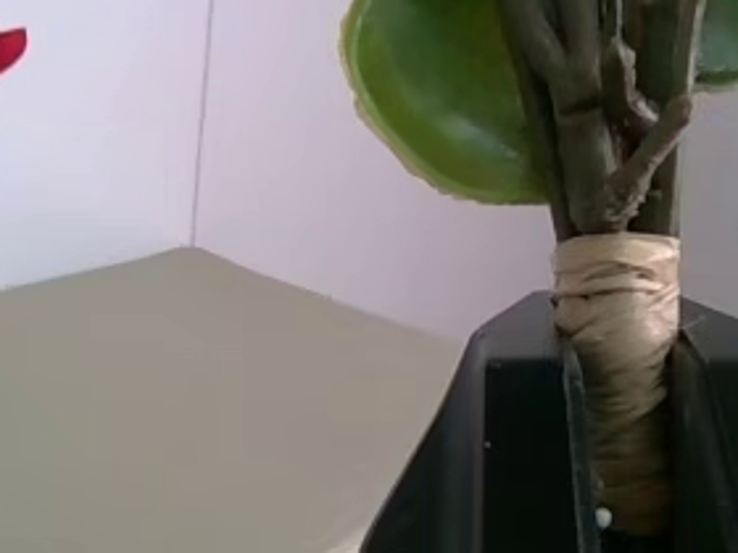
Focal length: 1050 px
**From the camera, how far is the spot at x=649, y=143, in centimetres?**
8.6 centimetres

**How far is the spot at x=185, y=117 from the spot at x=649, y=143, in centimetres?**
88.7 centimetres

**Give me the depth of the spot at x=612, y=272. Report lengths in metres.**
0.087 metres

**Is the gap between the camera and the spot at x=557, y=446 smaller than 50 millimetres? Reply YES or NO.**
NO

